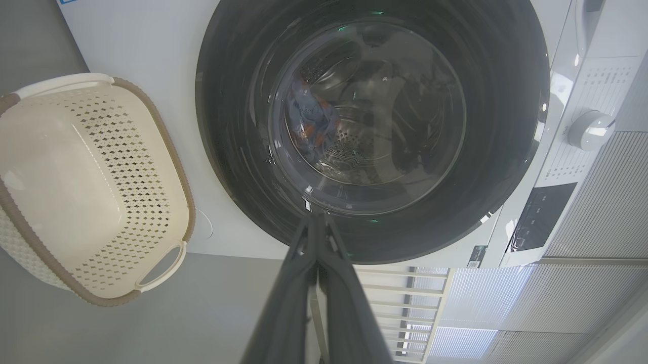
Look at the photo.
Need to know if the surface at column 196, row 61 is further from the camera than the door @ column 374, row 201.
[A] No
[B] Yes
[A]
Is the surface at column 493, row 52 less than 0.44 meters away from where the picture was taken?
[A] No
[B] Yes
[B]
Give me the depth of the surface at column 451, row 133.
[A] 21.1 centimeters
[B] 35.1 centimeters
[B]
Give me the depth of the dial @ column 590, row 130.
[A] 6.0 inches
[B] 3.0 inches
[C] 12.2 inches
[C]
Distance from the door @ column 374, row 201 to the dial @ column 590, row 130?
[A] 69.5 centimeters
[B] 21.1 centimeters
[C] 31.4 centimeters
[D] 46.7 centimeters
[C]
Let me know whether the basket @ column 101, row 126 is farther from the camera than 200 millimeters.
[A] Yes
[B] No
[A]
